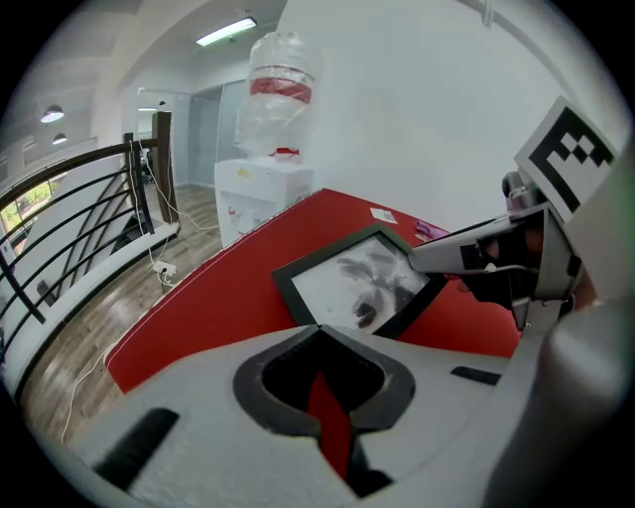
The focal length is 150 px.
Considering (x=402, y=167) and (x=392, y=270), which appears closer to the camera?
(x=392, y=270)

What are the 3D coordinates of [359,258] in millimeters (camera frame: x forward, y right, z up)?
(156, 44, -5)

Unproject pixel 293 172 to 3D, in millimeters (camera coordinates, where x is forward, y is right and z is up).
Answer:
(423, -75, 250)

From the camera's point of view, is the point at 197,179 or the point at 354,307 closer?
the point at 354,307

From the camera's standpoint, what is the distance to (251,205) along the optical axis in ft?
1.543

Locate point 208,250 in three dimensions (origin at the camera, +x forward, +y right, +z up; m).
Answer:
(1.324, -1.103, 0.029)

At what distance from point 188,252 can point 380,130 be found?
5.910 feet

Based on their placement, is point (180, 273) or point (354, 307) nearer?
point (354, 307)

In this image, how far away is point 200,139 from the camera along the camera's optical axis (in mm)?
2617

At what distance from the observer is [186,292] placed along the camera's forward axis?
12.7 centimetres

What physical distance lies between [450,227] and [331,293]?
0.831 meters

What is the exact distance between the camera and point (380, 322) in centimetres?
11.8

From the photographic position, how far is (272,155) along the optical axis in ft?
1.454

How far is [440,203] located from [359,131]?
1.634 ft

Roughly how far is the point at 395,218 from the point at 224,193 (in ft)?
2.096

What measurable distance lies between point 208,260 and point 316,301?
149 mm

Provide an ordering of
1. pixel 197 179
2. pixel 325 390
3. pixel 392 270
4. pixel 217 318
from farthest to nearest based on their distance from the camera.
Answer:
pixel 197 179
pixel 392 270
pixel 217 318
pixel 325 390

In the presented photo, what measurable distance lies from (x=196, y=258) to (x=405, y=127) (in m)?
1.781

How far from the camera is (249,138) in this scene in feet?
1.268

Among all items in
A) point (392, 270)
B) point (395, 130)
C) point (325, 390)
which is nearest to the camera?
point (325, 390)

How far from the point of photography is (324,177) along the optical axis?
66.9 cm

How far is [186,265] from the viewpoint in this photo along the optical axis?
1094mm

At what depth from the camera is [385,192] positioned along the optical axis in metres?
0.633
